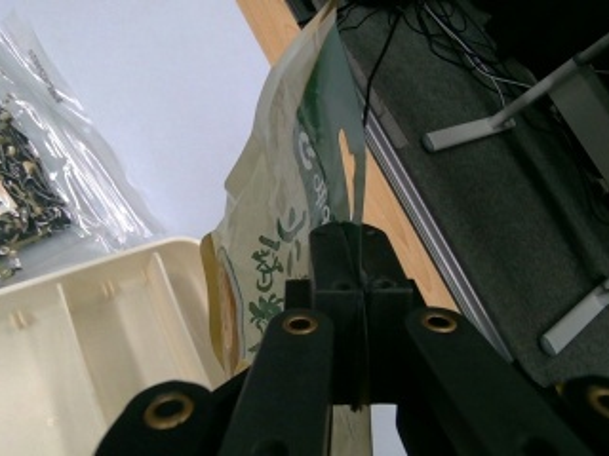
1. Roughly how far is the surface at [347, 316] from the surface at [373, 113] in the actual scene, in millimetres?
I get 1419 millimetres.
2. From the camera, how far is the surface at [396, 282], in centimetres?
The depth is 8.1 centimetres.
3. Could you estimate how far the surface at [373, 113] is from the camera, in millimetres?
Maybe 1417 millimetres.
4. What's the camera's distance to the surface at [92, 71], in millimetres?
Approximately 332 millimetres.
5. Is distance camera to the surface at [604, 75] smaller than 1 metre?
No
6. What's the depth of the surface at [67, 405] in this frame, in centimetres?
Looks like 24.7 centimetres.
